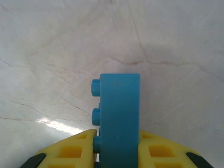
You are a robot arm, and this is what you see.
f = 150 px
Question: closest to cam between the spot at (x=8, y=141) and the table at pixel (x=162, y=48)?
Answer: table at pixel (x=162, y=48)

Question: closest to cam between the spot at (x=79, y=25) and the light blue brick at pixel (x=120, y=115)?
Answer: light blue brick at pixel (x=120, y=115)

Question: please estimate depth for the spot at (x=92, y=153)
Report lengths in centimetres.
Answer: 6.5

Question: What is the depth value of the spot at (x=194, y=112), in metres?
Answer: 0.110

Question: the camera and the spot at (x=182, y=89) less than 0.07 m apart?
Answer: no

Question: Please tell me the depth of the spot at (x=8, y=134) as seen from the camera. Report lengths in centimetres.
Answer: 13.4

